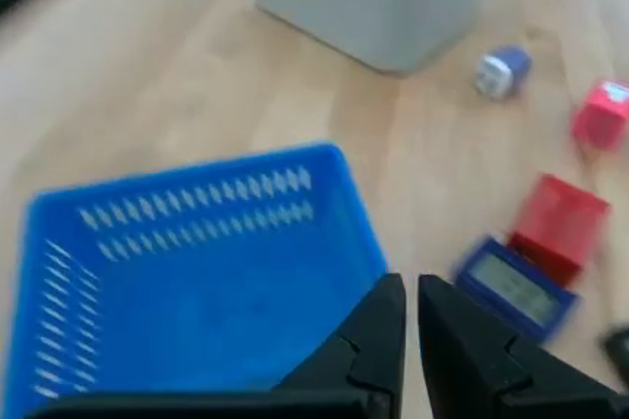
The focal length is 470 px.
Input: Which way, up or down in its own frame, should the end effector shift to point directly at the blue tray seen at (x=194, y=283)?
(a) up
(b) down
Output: b
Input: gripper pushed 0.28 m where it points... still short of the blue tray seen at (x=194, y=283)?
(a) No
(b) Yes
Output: a
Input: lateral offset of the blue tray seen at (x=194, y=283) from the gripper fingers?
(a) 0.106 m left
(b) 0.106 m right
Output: a
